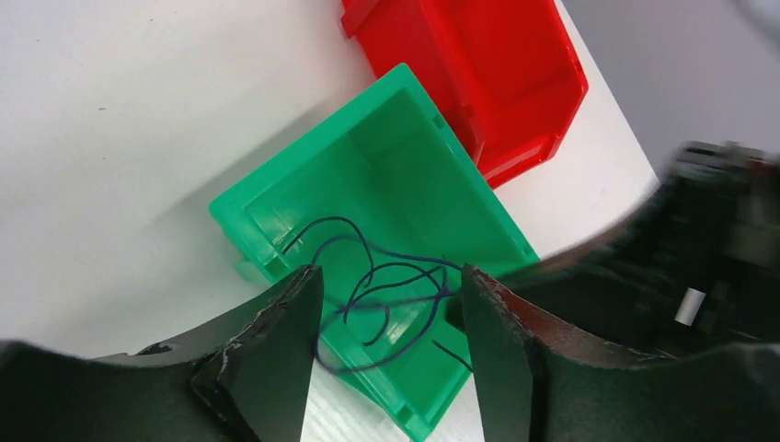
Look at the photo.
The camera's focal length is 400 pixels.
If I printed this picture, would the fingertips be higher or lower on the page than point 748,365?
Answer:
higher
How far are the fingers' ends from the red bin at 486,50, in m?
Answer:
0.239 metres
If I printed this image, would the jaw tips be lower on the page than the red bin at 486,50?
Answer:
yes
